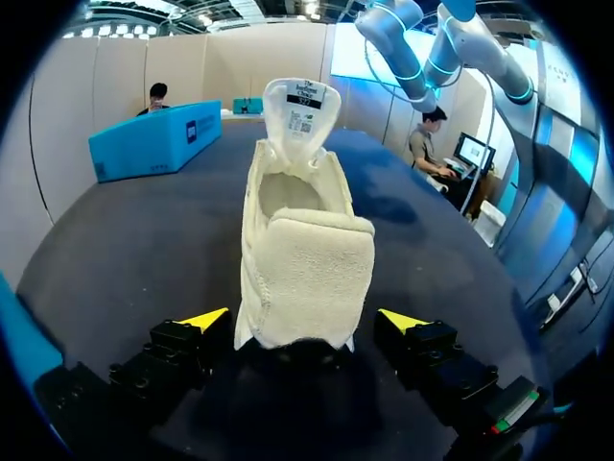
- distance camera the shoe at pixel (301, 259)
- It's about 2.9 inches away.
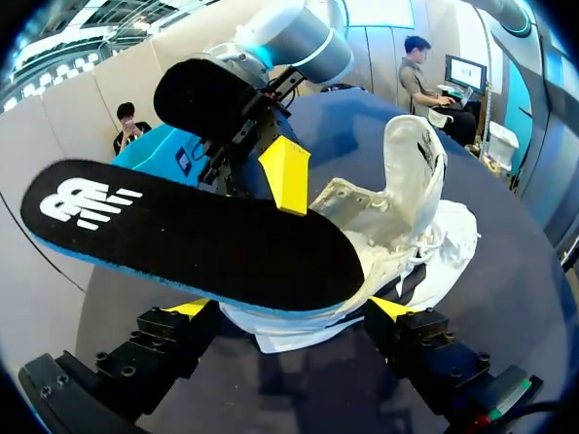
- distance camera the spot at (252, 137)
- It's about 6.3 inches away.
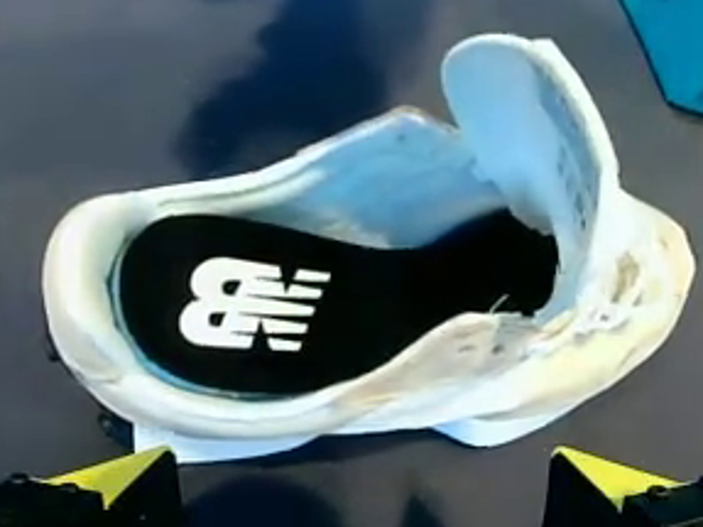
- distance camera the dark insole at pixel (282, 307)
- It's about 6.7 inches away.
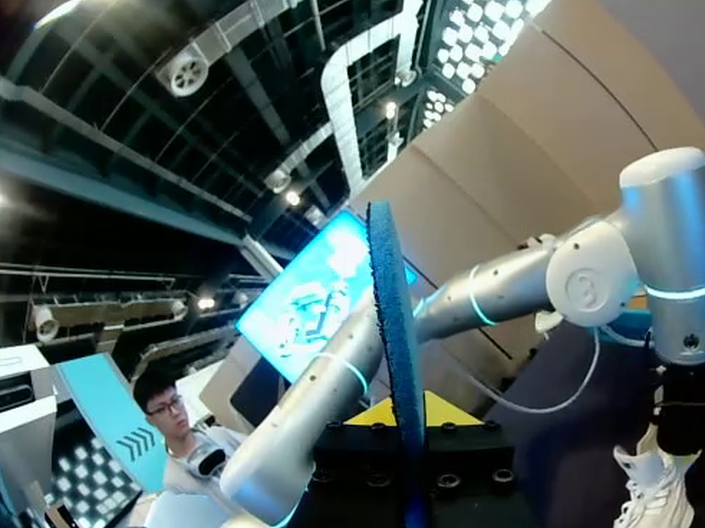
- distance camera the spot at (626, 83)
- It's about 44.2 inches away.
